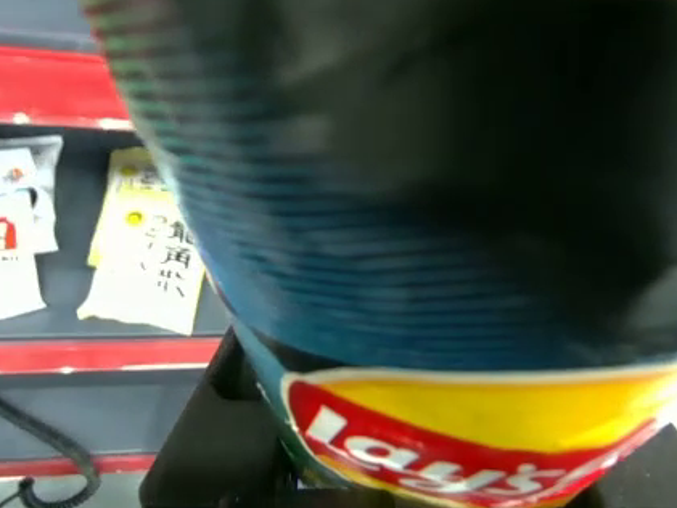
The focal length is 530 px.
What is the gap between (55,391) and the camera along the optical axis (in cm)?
95.3

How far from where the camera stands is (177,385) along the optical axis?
39.09 inches

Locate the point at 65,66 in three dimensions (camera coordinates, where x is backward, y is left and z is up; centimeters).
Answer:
(-28.6, 14.5, 10.0)

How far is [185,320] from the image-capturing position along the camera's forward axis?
64.2 cm

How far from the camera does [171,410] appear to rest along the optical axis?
969 mm

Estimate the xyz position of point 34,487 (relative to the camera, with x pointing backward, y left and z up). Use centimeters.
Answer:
(-92.6, 52.9, -40.9)

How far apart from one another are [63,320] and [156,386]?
39.1cm

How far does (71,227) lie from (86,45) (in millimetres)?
459

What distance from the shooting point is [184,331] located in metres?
0.637

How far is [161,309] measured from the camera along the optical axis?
0.638 meters

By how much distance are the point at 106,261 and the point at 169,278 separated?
77mm

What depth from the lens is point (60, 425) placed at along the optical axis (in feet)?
3.060

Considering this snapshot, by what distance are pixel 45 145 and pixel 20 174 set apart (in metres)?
0.063

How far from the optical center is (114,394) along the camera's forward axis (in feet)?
3.176

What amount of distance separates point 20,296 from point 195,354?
8.26 inches

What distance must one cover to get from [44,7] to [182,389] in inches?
31.69

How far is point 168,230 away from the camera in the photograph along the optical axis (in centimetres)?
68.3

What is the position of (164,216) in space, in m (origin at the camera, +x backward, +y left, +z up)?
(-0.692, 0.225, 0.048)
